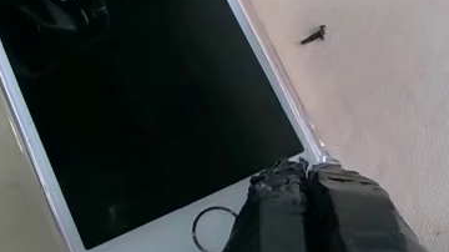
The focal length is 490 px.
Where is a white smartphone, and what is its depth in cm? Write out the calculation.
Location: (164, 169)
Endpoints: (13, 124), (255, 19)
Size in pixels = √((255 - 13)² + (124 - 19)²) = 264 px
True size ≈ 5.8 cm
Distance from the camera = focal length · true size / size in pixels = 490 · 5.8 / 264 = 10.8 cm
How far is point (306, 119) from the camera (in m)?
0.109
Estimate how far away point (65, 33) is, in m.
0.108
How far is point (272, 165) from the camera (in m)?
0.102
